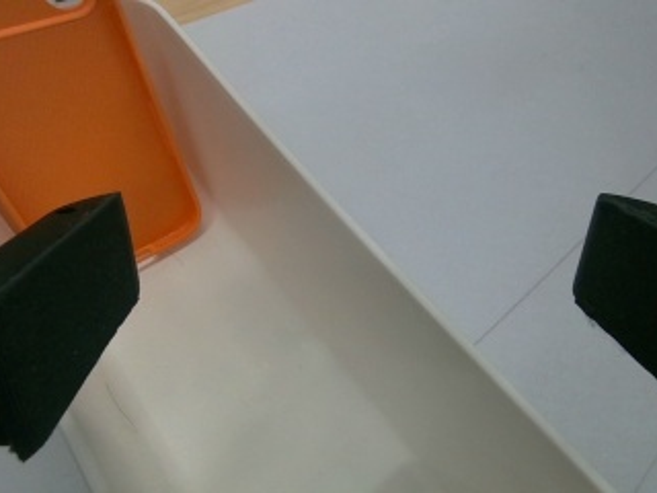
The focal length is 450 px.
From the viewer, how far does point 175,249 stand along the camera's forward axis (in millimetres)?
230

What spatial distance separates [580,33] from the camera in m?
0.394

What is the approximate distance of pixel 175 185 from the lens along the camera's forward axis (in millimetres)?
221

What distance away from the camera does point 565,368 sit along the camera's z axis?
228 millimetres

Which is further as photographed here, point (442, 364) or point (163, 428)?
point (163, 428)

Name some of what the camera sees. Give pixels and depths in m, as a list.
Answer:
- phone case (54,114): 0.180 m

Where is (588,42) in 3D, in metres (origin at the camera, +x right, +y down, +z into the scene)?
(0.228, -0.179, 0.389)

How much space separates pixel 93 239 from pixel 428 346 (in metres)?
0.102

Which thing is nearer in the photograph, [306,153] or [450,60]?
[306,153]

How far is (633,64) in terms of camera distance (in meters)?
0.380

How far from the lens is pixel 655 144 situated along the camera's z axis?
32.9 cm

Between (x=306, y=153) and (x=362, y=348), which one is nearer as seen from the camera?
(x=362, y=348)

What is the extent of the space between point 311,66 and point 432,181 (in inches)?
4.94

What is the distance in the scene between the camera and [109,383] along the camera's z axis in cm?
19.3

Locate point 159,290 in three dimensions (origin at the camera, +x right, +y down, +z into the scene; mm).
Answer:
(-83, 22, 218)

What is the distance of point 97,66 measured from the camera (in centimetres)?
18.3

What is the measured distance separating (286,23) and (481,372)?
0.312 m

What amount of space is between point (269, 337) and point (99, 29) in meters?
0.151
